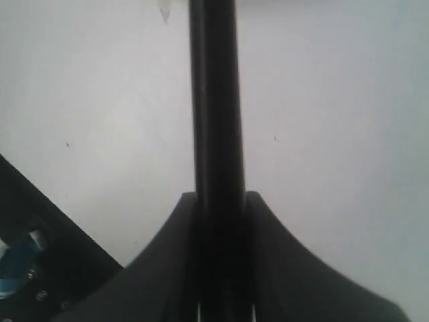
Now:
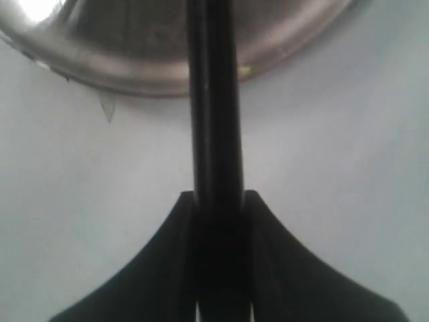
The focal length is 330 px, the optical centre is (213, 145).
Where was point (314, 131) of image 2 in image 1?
[366, 13]
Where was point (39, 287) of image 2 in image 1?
[125, 170]
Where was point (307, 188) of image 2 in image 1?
[357, 76]
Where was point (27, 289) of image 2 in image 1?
[116, 172]
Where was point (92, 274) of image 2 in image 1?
[162, 161]
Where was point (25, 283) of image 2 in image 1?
[116, 166]
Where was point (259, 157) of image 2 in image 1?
[306, 47]
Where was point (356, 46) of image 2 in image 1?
out of view
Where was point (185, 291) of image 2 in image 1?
on the gripper
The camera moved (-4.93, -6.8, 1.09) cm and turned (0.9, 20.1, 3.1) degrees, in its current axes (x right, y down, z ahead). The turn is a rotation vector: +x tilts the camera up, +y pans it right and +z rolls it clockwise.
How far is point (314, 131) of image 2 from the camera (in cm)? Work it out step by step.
In image 1: (366, 13)
Lens distortion: small
Without the rotation = (366, 13) rotated by (-0.9, -20.1, -3.1) degrees = (234, 26)
Shift in y = 26 - 131 = -105 px
Pixels from centre = 26 - 145 = -119 px
Depth = (focal length * move down - pixels from centre * move ahead) / shift = (330 * (-6.8) - (-119) * 1.09) / (-105) = (-2244 - (-129.71)) / (-105) = -2114.29 / (-105) = 20.1 cm
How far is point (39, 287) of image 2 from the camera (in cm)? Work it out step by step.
In image 1: (125, 170)
Lens distortion: small
Without the rotation = (125, 170) rotated by (-0.9, -20.1, -3.1) degrees = (-16, 189)
Shift in y = 189 - 287 = -98 px
Pixels from centre = 189 - 145 = 44 px
Depth = (focal length * move down - pixels from centre * move ahead) / shift = (330 * (-6.8) - 44 * 1.09) / (-98) = (-2244 - 47.96) / (-98) = -2291.96 / (-98) = 23.4 cm
